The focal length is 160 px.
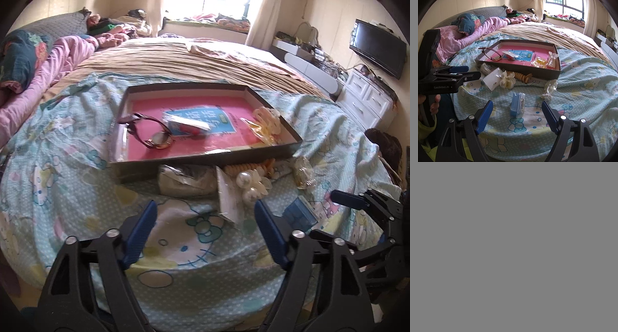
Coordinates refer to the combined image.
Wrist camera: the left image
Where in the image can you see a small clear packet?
(187, 124)

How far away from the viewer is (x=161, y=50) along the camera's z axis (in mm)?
750

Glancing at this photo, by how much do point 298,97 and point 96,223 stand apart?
2.020ft

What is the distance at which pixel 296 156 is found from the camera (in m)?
0.271

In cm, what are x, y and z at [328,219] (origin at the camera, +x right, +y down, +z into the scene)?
(19.4, 8.8, 18.0)

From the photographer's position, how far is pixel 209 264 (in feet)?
0.436

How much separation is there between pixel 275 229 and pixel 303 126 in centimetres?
36.3

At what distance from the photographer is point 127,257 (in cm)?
6.2

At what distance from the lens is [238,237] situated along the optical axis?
0.159 metres

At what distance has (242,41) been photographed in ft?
6.953

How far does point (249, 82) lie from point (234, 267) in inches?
22.42

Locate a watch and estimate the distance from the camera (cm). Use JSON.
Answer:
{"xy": [156, 139], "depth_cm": 23.0}

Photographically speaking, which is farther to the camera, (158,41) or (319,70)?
(319,70)

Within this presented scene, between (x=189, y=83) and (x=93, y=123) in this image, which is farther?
(x=189, y=83)

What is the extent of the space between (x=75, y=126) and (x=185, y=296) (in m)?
0.366

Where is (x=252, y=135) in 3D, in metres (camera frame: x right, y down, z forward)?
(0.092, -0.053, 0.287)

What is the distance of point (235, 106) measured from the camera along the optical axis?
0.354 m

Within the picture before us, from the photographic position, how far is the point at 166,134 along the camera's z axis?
0.240 metres

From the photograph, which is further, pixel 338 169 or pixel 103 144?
pixel 338 169
